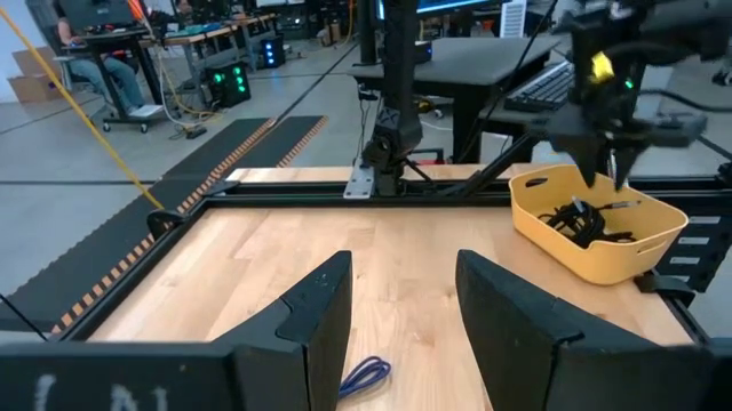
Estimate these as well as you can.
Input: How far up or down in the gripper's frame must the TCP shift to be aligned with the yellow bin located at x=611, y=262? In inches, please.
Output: The up/down move of the end effector in its own frame that lines it up with the yellow bin located at x=611, y=262 is 6.3 inches down.
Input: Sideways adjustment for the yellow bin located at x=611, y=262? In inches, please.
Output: For the yellow bin located at x=611, y=262: 11.2 inches right.
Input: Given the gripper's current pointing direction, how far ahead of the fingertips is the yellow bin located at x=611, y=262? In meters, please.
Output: I'd say 0.306 meters.
